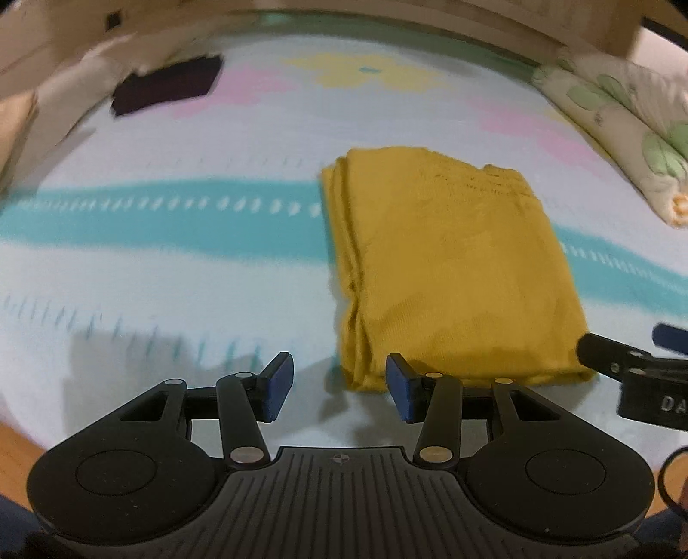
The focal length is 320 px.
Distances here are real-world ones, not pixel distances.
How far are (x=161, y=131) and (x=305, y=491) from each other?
1.504ft

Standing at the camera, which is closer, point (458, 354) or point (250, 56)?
point (458, 354)

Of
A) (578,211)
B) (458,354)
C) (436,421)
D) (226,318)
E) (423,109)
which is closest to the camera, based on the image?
(436,421)

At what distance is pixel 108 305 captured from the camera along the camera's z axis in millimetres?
195

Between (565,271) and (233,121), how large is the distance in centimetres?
41.3

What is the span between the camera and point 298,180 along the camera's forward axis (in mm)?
292

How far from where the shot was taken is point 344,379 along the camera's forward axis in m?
0.183

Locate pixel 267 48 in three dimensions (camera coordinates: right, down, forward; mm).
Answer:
(-180, -588, 603)

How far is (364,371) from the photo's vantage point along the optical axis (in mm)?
175

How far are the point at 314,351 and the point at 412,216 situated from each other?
12.3 centimetres

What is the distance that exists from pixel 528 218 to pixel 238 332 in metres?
0.246

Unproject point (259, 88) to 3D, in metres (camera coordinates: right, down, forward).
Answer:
(-0.134, -0.333, 0.443)

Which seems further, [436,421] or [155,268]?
[155,268]

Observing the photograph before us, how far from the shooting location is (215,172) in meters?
0.294

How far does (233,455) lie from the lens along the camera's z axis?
2.39 inches

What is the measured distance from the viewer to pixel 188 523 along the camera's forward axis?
4.0 centimetres

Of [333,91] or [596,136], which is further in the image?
[596,136]

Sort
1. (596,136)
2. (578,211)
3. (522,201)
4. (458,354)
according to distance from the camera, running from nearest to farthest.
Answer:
(458,354)
(522,201)
(578,211)
(596,136)

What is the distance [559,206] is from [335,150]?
285 millimetres

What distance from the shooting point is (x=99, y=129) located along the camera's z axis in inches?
14.48

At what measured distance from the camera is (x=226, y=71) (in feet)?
1.635

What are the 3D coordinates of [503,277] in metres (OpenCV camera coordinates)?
(0.114, -0.010, 0.207)

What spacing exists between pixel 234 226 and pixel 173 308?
0.086 metres
